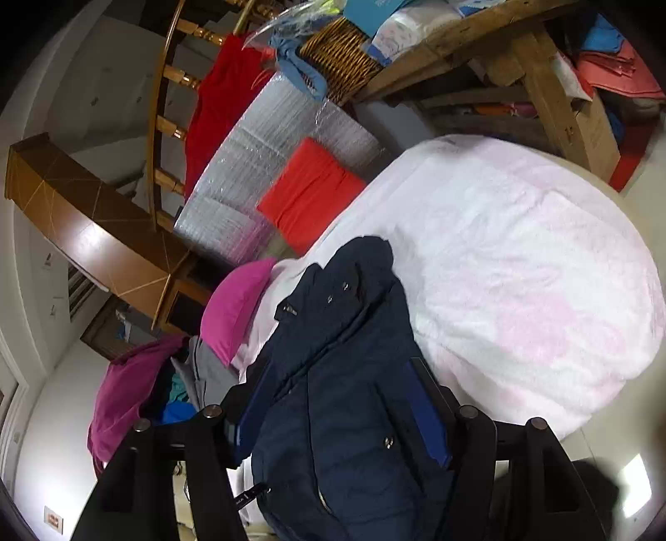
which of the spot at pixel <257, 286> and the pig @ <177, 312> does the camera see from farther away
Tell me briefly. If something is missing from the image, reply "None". None
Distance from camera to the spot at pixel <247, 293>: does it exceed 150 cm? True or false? false
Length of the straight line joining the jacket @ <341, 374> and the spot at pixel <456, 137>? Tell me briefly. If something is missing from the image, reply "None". Measured point to point, the jacket @ <341, 374> and the spot at pixel <456, 137> are 64.1 cm apart.
